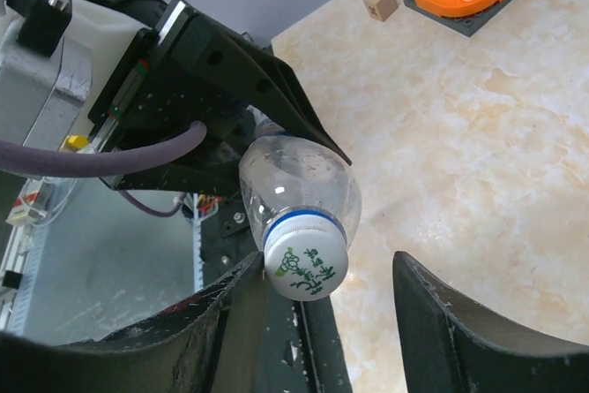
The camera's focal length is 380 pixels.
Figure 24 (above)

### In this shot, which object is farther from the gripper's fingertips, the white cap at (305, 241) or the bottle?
bottle

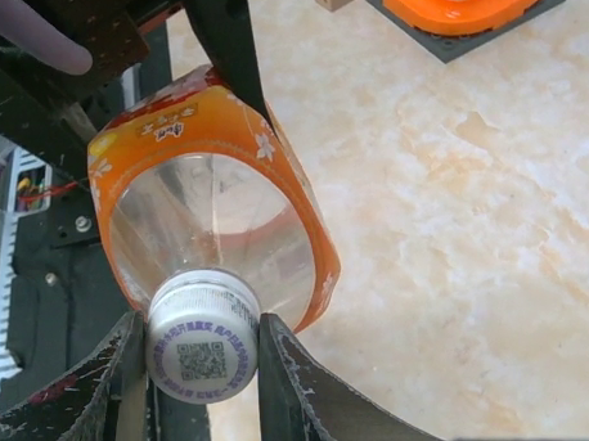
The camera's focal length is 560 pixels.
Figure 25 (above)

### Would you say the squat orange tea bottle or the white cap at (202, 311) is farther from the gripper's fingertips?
squat orange tea bottle

